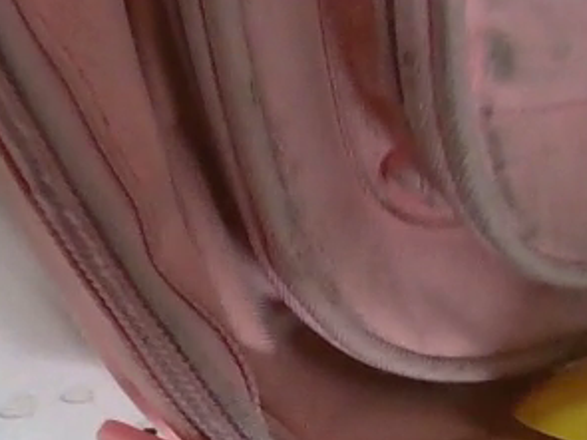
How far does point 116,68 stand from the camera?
0.331ft

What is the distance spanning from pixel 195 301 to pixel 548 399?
80 millimetres

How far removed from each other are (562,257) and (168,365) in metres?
0.076

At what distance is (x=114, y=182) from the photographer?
10.1 centimetres

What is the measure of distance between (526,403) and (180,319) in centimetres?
8.1

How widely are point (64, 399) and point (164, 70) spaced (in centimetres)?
7.3

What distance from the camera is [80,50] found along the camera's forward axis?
0.098 m

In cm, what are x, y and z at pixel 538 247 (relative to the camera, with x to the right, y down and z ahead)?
(4.1, 0.5, 14.2)

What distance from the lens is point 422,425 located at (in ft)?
0.474

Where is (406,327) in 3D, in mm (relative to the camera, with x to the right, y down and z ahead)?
(19, 18, 138)

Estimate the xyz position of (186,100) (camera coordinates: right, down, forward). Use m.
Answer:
(-0.016, -0.017, 0.113)

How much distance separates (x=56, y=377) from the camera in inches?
5.77

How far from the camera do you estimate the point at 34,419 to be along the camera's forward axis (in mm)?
145

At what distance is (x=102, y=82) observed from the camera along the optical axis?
0.100 m

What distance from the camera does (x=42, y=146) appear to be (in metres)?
0.098

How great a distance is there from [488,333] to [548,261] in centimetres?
1.7

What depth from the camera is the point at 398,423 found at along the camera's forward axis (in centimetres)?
14.2
